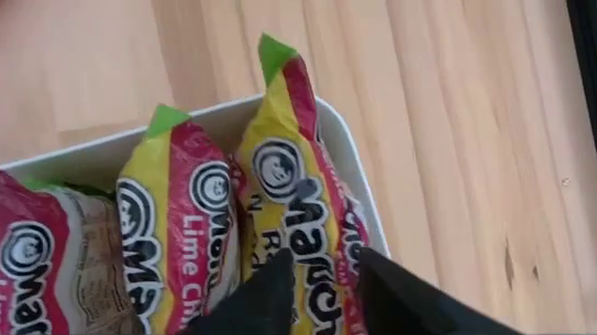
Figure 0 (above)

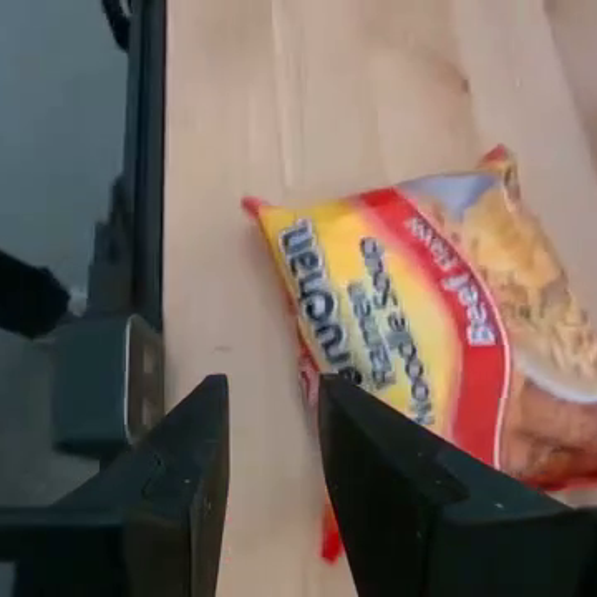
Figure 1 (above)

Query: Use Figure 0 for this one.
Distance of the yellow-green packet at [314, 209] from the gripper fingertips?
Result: 0.018m
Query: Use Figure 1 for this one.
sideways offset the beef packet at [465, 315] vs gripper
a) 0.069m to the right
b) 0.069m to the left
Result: a
